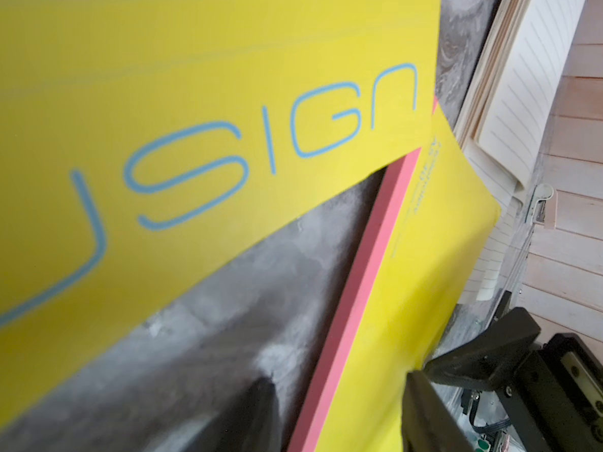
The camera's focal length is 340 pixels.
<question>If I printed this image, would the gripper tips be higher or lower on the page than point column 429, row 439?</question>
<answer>higher</answer>
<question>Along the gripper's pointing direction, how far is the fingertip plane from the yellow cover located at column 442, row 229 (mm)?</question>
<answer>around 87 millimetres</answer>
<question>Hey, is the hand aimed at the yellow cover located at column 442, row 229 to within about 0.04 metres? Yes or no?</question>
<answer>no</answer>
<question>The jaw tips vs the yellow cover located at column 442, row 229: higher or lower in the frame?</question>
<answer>lower</answer>
